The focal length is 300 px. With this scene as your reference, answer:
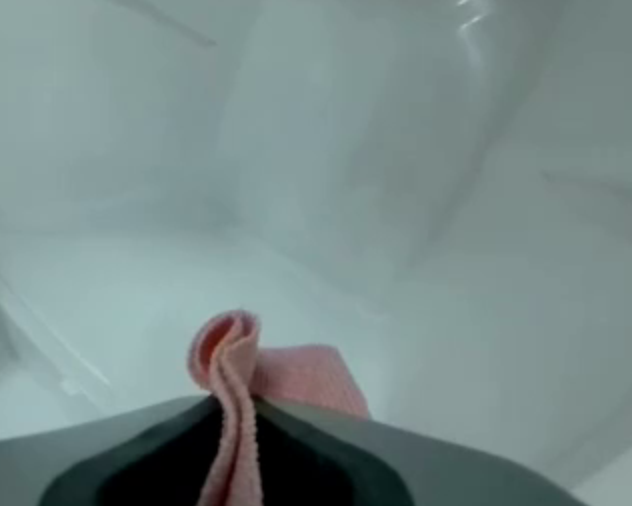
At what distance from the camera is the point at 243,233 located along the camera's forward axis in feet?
0.746

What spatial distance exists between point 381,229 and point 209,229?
0.123 metres

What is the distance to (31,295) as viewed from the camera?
10.0cm

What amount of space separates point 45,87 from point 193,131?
0.367ft

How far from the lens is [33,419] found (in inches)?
3.12

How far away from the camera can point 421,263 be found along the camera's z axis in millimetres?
202

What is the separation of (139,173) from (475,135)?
0.707 feet

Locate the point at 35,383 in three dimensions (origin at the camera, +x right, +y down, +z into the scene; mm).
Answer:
(-119, 59, 89)

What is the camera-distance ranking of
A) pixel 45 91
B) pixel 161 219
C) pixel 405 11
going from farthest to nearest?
pixel 161 219, pixel 405 11, pixel 45 91

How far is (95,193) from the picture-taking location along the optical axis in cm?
15.4

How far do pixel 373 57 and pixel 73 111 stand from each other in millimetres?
176

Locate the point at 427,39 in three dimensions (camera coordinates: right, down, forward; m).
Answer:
(0.072, -0.125, 0.160)

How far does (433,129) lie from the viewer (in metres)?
0.177

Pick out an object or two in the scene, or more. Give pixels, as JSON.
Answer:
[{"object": "water dispenser cabinet", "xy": [401, 113]}]

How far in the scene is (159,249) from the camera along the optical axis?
176 millimetres

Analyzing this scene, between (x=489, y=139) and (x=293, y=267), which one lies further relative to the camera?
(x=293, y=267)

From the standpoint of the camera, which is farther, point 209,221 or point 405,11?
point 209,221

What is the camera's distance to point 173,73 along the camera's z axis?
16.0 cm
